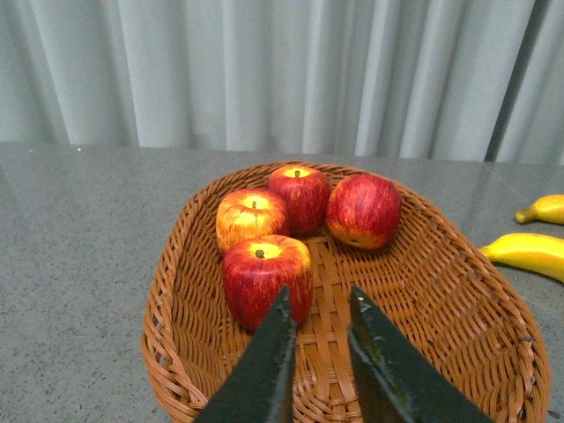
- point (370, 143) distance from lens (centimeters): 65.1
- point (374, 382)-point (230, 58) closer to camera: point (374, 382)
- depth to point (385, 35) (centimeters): 55.6
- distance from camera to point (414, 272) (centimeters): 31.7
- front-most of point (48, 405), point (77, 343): point (48, 405)
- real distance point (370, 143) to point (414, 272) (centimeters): 38.5
